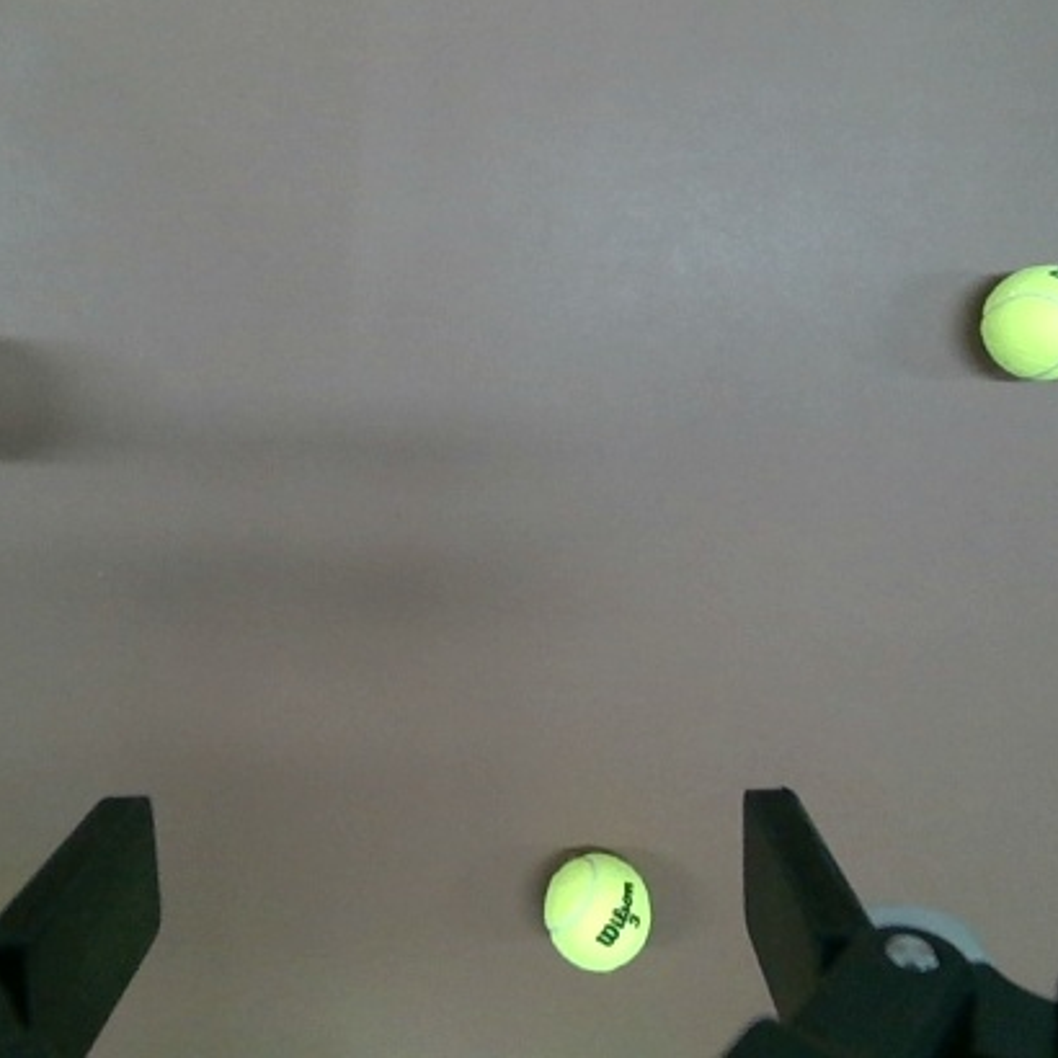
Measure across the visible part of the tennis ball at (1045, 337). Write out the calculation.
True size ≈ 6.4 cm
Edge pixels: (1045, 267), (1045, 380)
Size in the image = 380 - 267 = 113 px
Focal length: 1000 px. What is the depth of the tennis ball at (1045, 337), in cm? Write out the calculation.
Distance = focal length · true size / size in the image = 1000 · 6.4 / 113 = 56.6 cm
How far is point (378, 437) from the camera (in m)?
0.626
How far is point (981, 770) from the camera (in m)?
0.644
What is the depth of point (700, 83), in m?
0.590
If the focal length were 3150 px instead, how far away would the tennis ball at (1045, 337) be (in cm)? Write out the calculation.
Distance = focal length · true size / size in the image = 3150 · 6.4 / 113 = 178.4 cm
